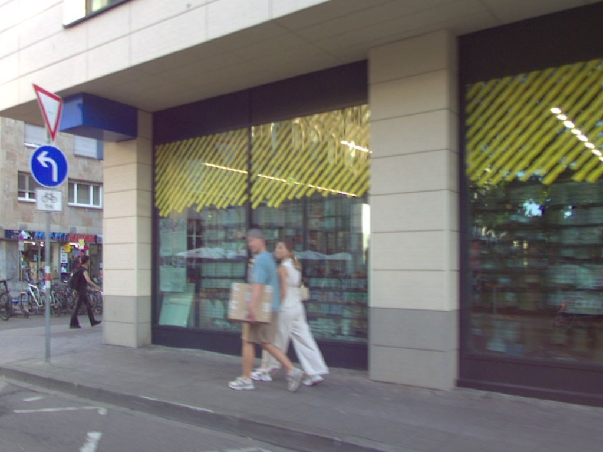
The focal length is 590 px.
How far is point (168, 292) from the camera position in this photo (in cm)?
952

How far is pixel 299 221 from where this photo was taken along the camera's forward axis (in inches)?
2293

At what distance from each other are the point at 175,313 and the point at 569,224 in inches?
220

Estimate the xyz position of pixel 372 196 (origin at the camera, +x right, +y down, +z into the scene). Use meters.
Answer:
(0.79, -0.33, 7.06)

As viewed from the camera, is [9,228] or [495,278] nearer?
[495,278]

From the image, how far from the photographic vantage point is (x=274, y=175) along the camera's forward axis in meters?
8.29

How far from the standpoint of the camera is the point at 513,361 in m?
6.59

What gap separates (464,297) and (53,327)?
9.67 meters

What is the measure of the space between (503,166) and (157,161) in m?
5.27

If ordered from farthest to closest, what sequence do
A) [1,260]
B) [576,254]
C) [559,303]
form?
1. [1,260]
2. [559,303]
3. [576,254]

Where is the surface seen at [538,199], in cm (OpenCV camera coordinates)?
(236, -25, 648)

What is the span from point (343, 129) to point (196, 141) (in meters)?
2.53

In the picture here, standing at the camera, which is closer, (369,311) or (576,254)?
(576,254)

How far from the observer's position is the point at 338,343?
294 inches

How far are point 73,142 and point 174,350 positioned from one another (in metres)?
30.7

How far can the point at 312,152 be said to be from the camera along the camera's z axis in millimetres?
7853

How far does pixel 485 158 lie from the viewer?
6.85 meters

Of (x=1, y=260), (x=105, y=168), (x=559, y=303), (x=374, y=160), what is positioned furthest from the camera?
(x=1, y=260)

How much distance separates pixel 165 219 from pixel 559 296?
7990 millimetres

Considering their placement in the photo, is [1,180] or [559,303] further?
[1,180]

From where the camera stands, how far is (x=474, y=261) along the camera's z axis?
6923 mm

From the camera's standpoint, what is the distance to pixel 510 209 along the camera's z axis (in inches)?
261

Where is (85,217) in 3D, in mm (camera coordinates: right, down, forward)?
(-13806, -595, 36196)
